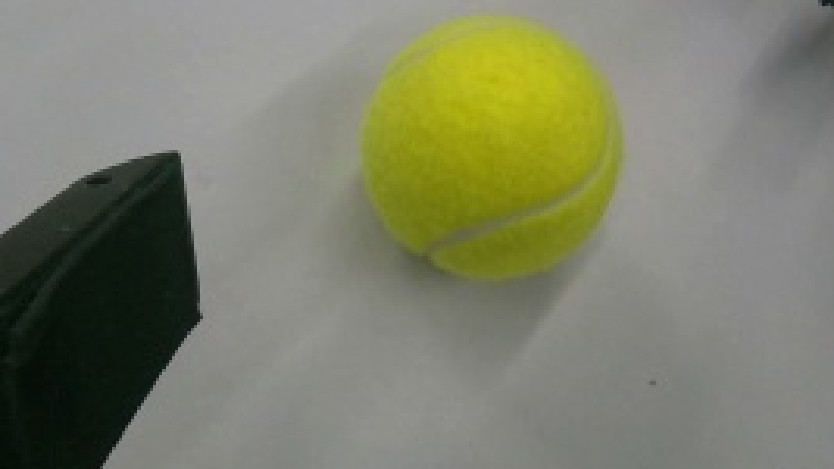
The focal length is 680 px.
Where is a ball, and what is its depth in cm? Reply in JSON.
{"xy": [495, 148], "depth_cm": 14.5}
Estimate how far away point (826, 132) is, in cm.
26.6
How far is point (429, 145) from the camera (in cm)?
14.8
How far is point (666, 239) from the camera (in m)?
0.222
